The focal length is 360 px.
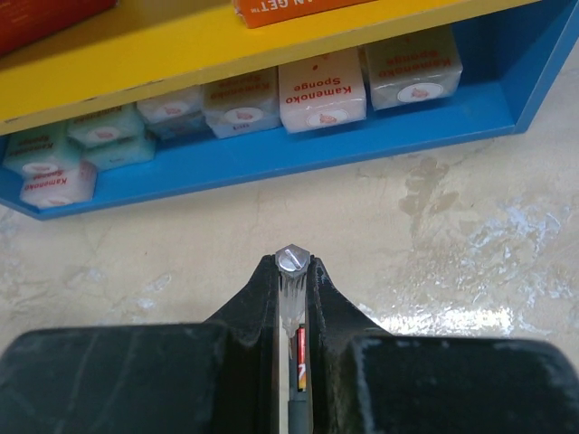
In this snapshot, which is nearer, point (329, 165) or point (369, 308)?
point (369, 308)

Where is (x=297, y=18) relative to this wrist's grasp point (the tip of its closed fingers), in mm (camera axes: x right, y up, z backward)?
(2, 142, -65)

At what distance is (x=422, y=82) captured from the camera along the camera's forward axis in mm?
272

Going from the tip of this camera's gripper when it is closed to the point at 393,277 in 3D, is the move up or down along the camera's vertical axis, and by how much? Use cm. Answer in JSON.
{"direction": "down", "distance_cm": 2.6}

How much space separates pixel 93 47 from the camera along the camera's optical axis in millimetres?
260

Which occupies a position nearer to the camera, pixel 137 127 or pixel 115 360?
pixel 115 360

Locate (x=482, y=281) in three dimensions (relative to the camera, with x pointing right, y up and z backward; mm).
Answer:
(140, -45, -267)

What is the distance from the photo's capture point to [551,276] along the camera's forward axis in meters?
0.26

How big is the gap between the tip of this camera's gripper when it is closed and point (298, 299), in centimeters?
1.6

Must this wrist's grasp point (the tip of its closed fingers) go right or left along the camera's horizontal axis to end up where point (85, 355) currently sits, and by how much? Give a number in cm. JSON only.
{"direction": "left", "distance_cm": 1.8}

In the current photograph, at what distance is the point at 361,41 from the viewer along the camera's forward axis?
20.9 cm

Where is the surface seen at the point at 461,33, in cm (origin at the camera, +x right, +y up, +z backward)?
(16.0, 18.4, -34.1)

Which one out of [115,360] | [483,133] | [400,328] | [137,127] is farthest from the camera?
[137,127]

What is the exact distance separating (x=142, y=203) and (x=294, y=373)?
23.6cm

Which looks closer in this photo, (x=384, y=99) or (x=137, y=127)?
(x=384, y=99)

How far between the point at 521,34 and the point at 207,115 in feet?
0.84

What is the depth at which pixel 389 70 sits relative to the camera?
10.97 inches

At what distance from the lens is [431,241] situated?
0.941ft

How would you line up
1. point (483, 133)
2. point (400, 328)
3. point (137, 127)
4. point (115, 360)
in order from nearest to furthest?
point (115, 360), point (400, 328), point (483, 133), point (137, 127)

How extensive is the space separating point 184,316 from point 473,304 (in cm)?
23.8

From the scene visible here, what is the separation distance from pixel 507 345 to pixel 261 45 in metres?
0.22

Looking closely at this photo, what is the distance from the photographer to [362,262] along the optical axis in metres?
0.29

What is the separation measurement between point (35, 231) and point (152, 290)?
18.2 centimetres

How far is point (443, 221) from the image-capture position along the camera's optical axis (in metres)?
0.29

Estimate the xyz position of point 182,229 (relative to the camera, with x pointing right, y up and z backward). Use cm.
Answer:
(-11.3, -0.7, -35.1)

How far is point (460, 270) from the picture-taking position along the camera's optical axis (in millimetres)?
273

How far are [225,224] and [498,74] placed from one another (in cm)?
28.2
